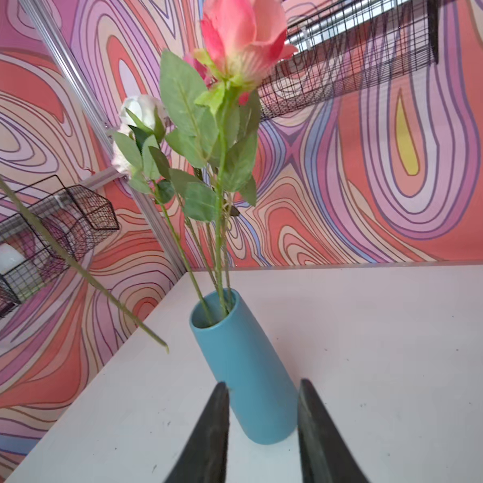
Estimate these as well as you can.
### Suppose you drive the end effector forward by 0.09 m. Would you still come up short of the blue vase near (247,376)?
Yes

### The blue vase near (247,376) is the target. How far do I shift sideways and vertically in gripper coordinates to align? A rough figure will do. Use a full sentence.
To line the gripper up with the blue vase near (247,376) in its own frame, it should move 1 cm left and 21 cm down.

